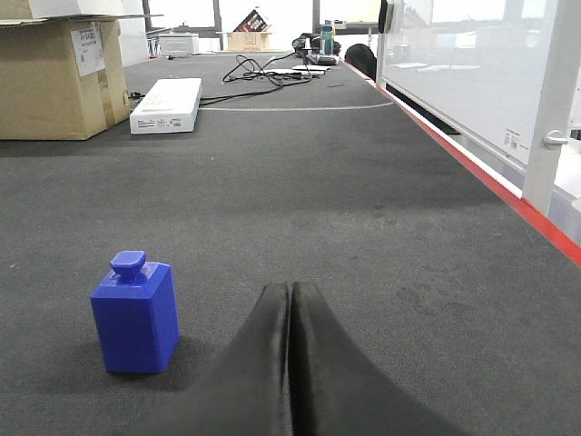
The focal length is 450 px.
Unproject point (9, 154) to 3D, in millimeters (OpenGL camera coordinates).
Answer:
(-552, 95, -886)

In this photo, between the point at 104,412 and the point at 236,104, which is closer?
the point at 104,412

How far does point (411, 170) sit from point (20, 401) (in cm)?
62.8

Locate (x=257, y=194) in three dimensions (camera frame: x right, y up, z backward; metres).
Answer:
(-0.051, 0.013, -0.674)

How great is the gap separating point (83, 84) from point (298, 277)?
0.74 m

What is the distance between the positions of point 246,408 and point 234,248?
1.498 feet

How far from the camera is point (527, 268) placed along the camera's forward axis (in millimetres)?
465

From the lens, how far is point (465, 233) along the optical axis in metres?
0.54

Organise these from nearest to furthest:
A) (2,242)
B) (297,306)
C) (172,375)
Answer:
(297,306) → (172,375) → (2,242)

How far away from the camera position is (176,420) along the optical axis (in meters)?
0.07

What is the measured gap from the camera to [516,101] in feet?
2.26

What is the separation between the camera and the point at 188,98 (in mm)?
1168

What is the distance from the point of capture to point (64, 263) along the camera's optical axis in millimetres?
494

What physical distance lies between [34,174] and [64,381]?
0.55 meters

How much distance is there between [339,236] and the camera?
1.774ft

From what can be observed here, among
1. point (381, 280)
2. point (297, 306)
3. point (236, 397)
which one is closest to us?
point (236, 397)

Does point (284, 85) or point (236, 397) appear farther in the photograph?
point (284, 85)

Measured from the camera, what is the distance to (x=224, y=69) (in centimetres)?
220.3

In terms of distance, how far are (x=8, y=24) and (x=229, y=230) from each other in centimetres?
61.8

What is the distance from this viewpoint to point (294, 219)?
59.0cm

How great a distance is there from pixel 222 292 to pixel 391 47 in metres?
1.33

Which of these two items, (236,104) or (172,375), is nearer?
(172,375)

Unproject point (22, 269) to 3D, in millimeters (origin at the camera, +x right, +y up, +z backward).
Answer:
(-288, -71, -485)
